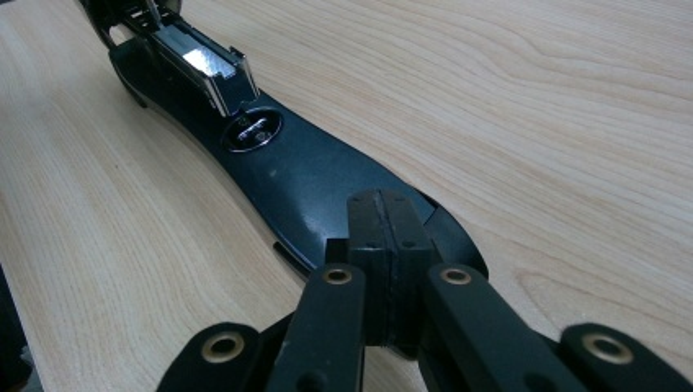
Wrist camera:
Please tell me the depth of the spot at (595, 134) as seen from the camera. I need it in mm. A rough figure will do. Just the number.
147

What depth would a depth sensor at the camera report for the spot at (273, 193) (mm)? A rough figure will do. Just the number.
134

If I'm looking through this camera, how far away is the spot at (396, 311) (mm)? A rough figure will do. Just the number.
74

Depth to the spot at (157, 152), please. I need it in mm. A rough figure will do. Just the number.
176

